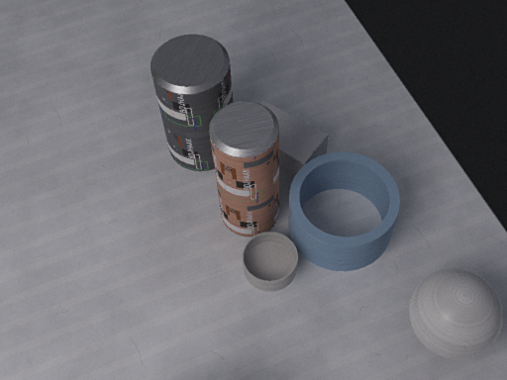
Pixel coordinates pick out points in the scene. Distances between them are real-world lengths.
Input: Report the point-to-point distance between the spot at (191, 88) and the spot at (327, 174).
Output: about 149 mm
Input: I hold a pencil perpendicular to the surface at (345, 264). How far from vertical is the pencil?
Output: about 90 degrees
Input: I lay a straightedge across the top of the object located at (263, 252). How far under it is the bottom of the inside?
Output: about 15 mm
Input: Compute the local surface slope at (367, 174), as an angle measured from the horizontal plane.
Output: about 90 degrees
